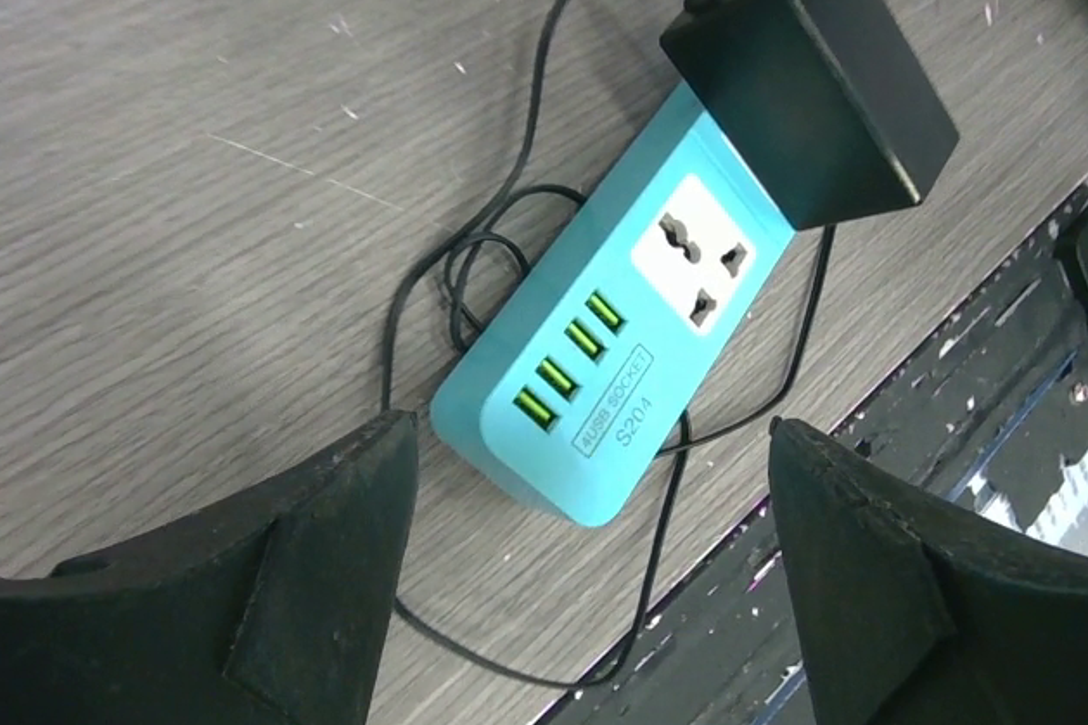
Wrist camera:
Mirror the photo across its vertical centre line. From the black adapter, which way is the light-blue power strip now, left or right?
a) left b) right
b
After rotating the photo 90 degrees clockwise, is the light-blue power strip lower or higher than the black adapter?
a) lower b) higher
b
